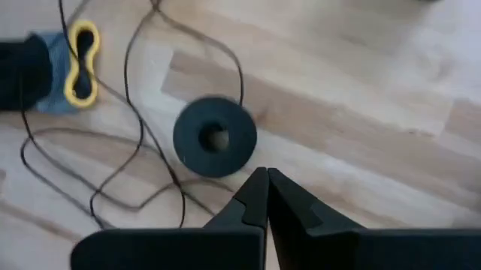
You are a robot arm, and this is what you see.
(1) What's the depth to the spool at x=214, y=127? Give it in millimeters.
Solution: 209
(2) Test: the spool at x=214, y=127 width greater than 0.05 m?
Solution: yes
